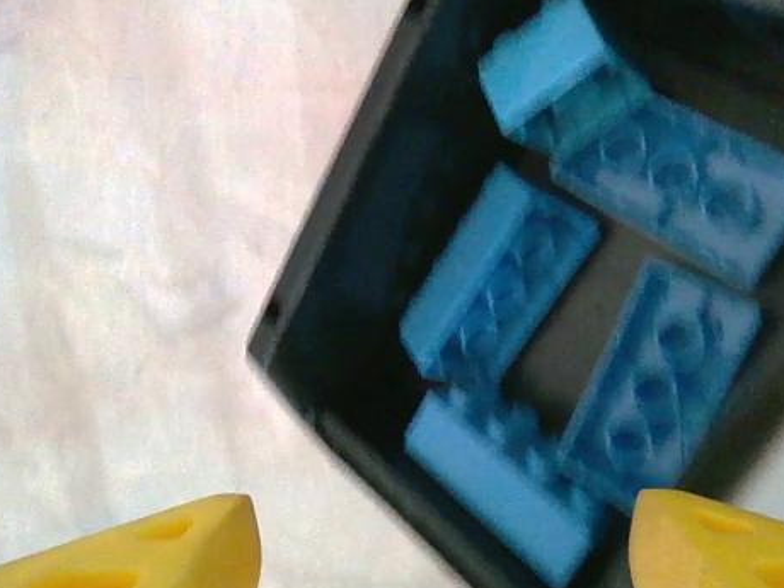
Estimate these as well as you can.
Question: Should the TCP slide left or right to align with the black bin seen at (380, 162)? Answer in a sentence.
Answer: Compared with the jaws, the black bin seen at (380, 162) is off to the left.

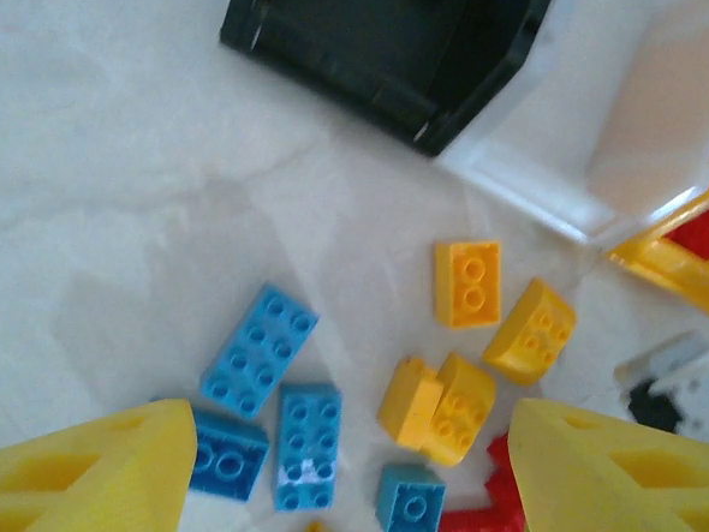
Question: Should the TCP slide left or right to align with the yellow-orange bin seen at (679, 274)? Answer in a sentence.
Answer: Compared with the jaws, the yellow-orange bin seen at (679, 274) is off to the right.

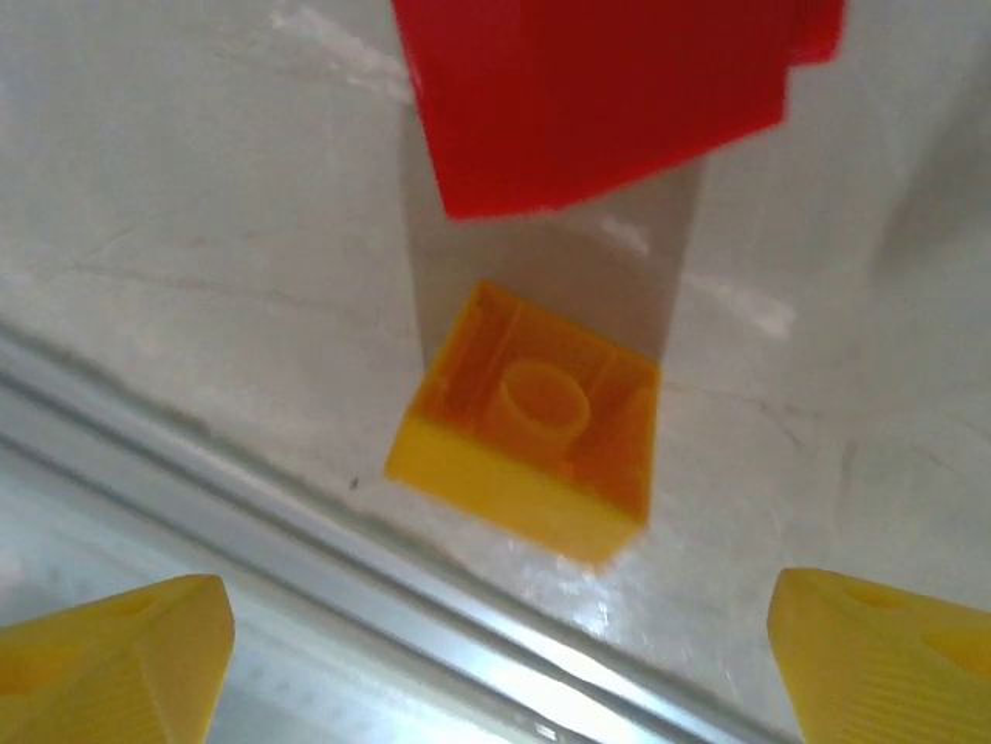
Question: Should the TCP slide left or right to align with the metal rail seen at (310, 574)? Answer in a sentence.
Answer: Compared with the jaws, the metal rail seen at (310, 574) is off to the left.

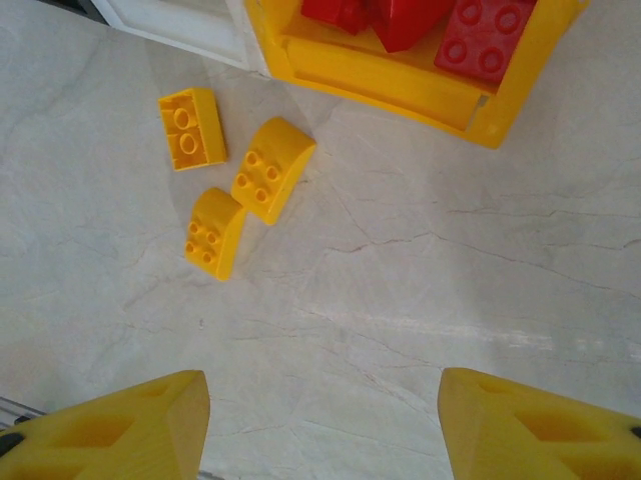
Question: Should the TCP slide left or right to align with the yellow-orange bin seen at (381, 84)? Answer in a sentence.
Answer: Compared with the jaws, the yellow-orange bin seen at (381, 84) is off to the right.

